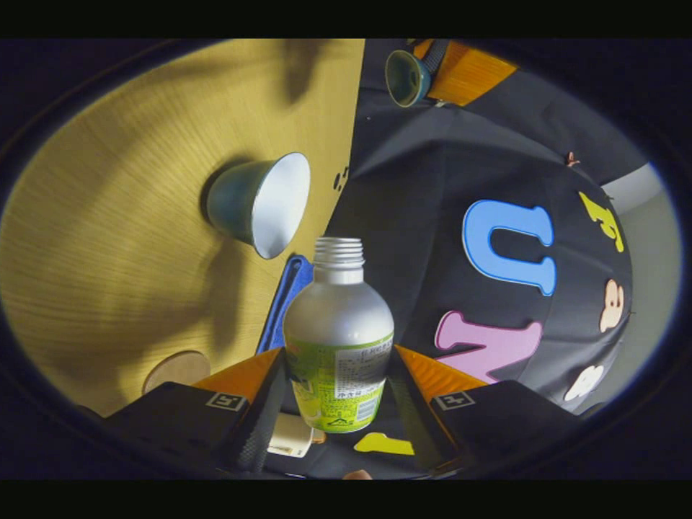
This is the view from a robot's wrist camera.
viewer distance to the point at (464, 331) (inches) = 16.4
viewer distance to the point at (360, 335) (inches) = 4.0
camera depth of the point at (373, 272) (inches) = 20.5
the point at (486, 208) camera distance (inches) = 19.5
